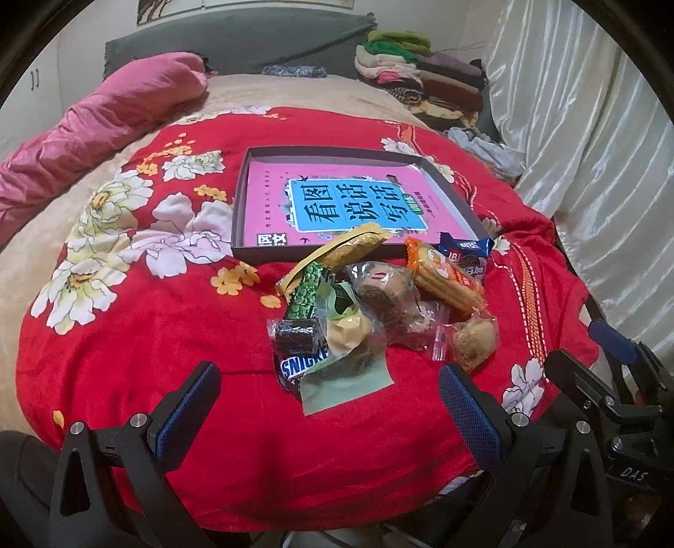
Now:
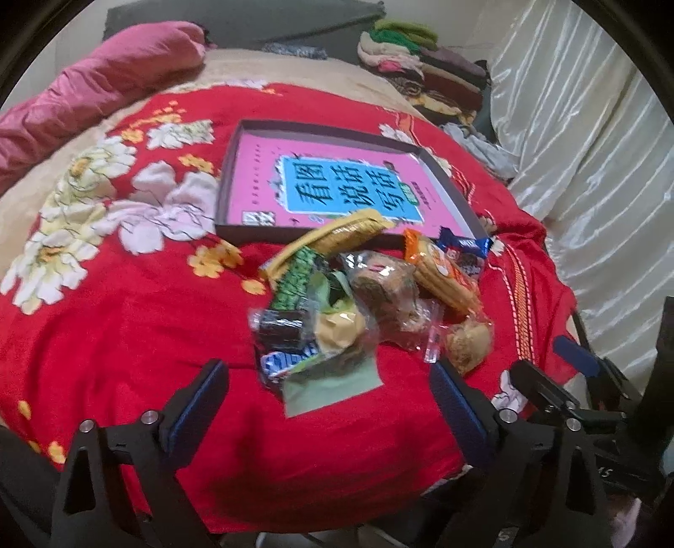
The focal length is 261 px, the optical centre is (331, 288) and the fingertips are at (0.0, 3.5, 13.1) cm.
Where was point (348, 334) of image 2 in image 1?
[354, 336]
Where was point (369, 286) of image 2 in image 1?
[373, 293]
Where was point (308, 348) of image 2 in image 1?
[321, 352]
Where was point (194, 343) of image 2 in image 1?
[220, 354]
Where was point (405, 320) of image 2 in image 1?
[410, 322]
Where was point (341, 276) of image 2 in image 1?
[346, 286]
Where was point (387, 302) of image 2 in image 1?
[392, 306]
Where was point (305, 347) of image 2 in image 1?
[319, 351]
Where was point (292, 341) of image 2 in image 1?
[307, 346]
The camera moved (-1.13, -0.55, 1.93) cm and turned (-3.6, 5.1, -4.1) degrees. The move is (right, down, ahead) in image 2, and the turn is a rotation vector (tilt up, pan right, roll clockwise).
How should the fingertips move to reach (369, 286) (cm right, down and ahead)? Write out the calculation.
Match in image 1: (373, 293)
Lens distortion: small
With the camera's turn undone = (373, 293) rotated by (3.6, -5.1, 4.1) degrees = (350, 279)
Parallax in x = 350 - 369 = -19 px
Pixels from centre = 350 - 331 = 19 px
Depth = (focal length * move right - pixels from centre * move ahead) / parallax = (261 * (-1.13) - 19 * 1.93) / (-19) = (-294.93 - 36.67) / (-19) = -331.6 / (-19) = 17.5 cm
Right of the camera = (x - centre x) * depth / focal length = (369 - 331) * 17.5 / 261 = 2.5 cm
Down from the camera = (y - centre y) * depth / focal length = (286 - 288) * 17.5 / 261 = -0.1 cm
Offset = (right, down, depth) - fingertips = (2.5, -0.1, 17.5) - (0.0, 3.5, 13.1) = (2.5, -3.6, 4.4) cm
Between the fingers? no
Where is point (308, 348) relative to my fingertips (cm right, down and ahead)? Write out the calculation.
Match in image 1: (321, 352)
Lens distortion: too large to triangulate
Depth by eye ≈ 16.1 cm
Right of the camera = (x - centre x) * depth / focal length = (308 - 331) * 16.1 / 261 = -1.4 cm
Down from the camera = (y - centre y) * depth / focal length = (348 - 288) * 16.1 / 261 = 3.7 cm
Offset = (right, down, depth) - fingertips = (-1.4, 3.7, 16.1) - (0.0, 3.5, 13.1) = (-1.4, 0.2, 3.0) cm
Between the fingers? no
